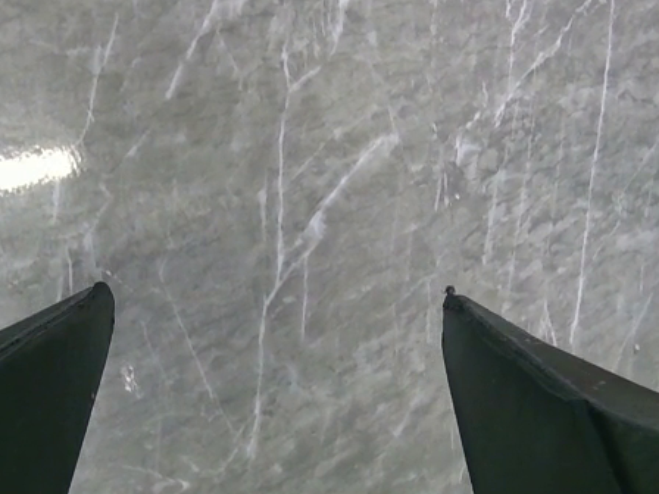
Q: Please identify which of pixel column 319, row 31 and pixel column 639, row 277 is nearest the camera.
A: Pixel column 319, row 31
Q: What's the camera depth reading for pixel column 8, row 69 (centimeters)?
A: About 31.9 cm
Q: Does the camera see pixel column 183, row 50 from a shorter distance than pixel column 365, row 268? Write 1 for yes and 0 for no.
A: 1
